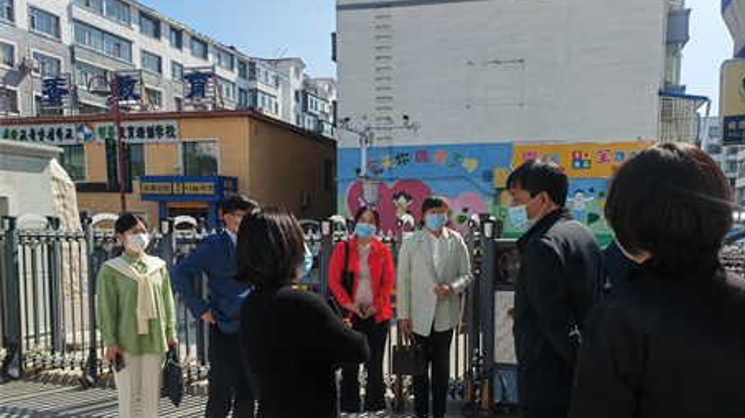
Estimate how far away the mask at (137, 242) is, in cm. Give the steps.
Opposite edges: (126, 241), (149, 241)
True span ≈ 14.7 cm
Span in pixels = 149 − 126 = 23 px
Focal length ≈ 640 px
Distance from the camera = focal length × true span ÷ span in pixels = 640 × 14.7 ÷ 23 = 409.0 cm
